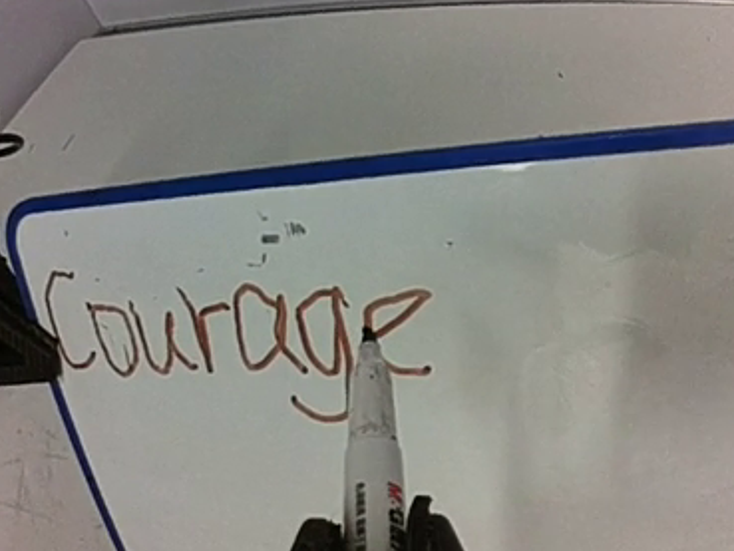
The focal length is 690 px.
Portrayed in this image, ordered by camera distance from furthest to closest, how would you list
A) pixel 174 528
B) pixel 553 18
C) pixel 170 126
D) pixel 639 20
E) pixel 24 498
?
pixel 170 126
pixel 553 18
pixel 639 20
pixel 24 498
pixel 174 528

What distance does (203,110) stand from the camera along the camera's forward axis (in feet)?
2.04

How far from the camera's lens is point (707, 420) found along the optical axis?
18.3 cm

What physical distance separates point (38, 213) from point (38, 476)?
0.821ft

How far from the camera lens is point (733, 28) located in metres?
0.46

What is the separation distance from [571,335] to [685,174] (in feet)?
0.18

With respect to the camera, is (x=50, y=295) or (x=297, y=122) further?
(x=297, y=122)

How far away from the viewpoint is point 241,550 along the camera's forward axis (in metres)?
0.28

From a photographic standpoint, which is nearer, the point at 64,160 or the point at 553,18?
the point at 553,18

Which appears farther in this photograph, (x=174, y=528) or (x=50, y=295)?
(x=174, y=528)

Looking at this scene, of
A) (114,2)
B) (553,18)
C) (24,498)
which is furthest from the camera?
(114,2)

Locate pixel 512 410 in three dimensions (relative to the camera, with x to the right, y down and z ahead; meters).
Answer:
(0.044, 0.042, 0.205)

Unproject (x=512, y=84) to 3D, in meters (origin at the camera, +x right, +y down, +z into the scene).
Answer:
(0.111, -0.145, 0.501)

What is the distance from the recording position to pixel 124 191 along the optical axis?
0.759ft

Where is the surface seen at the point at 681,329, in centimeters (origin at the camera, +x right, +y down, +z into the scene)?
(8.6, 1.6, 17.6)

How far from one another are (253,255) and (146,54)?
61.8 centimetres

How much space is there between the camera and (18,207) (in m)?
0.26

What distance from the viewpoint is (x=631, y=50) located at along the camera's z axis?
481 millimetres

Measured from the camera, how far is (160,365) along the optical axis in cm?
25.2

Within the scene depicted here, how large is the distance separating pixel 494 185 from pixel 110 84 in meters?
0.67

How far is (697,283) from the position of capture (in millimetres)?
169

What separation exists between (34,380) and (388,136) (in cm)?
32.1

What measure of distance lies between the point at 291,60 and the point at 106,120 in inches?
8.40
